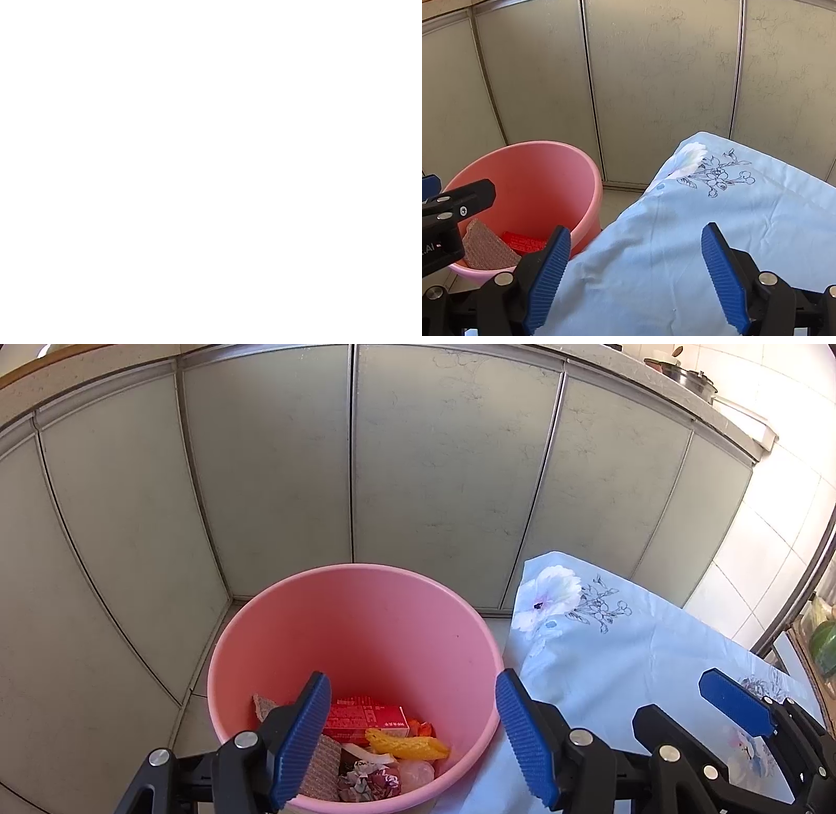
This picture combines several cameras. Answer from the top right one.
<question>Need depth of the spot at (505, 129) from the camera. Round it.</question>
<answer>86 centimetres</answer>
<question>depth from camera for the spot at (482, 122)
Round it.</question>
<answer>75 centimetres</answer>
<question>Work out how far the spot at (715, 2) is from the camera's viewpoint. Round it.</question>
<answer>48 centimetres</answer>
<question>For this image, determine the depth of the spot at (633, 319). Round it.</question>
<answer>17 centimetres</answer>
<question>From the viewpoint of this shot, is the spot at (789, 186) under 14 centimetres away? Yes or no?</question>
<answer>no</answer>
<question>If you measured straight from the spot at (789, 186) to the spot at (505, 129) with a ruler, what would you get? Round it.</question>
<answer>89 centimetres</answer>
